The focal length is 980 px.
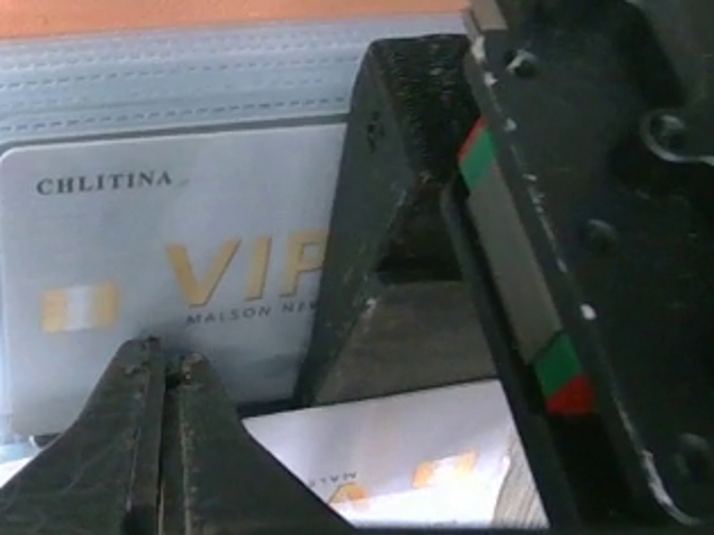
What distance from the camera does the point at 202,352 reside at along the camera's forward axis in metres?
0.15

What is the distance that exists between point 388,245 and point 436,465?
7.1 cm

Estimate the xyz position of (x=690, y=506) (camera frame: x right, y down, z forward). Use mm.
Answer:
(25, 18, 80)

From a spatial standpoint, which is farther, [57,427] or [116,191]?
[57,427]

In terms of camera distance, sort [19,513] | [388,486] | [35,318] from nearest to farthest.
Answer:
[19,513] < [35,318] < [388,486]

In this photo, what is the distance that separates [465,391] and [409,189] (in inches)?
2.39

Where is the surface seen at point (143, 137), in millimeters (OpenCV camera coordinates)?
(-28, -17, 126)

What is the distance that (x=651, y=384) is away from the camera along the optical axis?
84 millimetres

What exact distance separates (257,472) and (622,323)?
1.38 inches

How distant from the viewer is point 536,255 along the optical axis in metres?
0.09

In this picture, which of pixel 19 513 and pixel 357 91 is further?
pixel 357 91

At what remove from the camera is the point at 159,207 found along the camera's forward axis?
5.16 inches

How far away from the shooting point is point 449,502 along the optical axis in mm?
193

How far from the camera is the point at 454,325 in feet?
0.47

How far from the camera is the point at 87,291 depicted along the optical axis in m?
0.14

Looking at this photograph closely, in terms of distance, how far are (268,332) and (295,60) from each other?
41mm

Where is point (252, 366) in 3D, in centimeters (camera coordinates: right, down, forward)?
(-1.6, 1.5, 15.1)

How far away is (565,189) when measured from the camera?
9.3 cm

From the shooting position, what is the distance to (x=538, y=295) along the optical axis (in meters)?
0.09

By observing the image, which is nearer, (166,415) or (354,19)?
(166,415)

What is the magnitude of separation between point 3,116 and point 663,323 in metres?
0.08

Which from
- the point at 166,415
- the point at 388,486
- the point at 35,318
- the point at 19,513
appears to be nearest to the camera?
the point at 19,513
